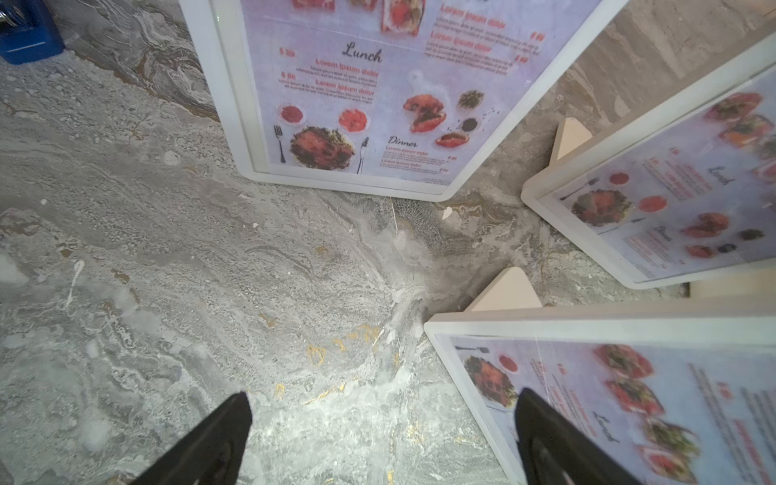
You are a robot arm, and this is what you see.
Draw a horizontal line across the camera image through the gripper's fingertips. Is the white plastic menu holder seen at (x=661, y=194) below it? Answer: No.
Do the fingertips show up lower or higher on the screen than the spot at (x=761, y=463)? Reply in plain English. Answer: The fingertips are higher in the picture.
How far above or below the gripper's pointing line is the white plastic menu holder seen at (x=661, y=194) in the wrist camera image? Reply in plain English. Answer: You need 1.2 inches up.
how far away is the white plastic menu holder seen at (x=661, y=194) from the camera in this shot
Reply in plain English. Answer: That's 7.9 inches.
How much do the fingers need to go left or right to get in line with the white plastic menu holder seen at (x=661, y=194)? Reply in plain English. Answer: About 8.1 inches right.
